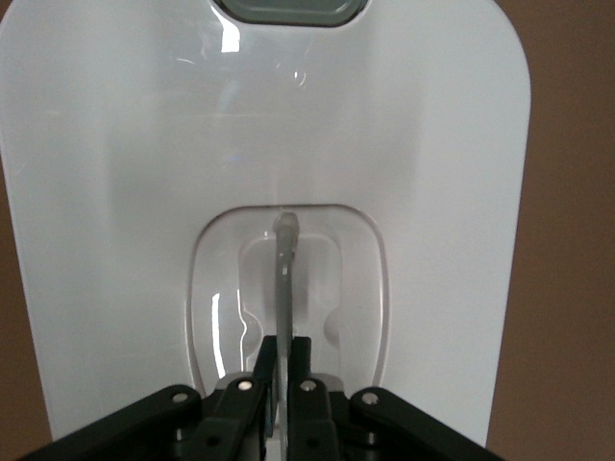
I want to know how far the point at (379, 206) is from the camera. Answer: Around 22.3 cm.
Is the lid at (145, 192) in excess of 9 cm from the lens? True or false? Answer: true
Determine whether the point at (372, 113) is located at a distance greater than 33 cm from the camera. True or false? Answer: false
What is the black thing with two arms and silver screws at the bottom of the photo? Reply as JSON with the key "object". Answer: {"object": "robot gripper"}
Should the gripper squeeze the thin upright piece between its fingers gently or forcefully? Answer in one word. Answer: Gently
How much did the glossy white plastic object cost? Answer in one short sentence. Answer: The photo doesn't show what it cost, so I can't tell.
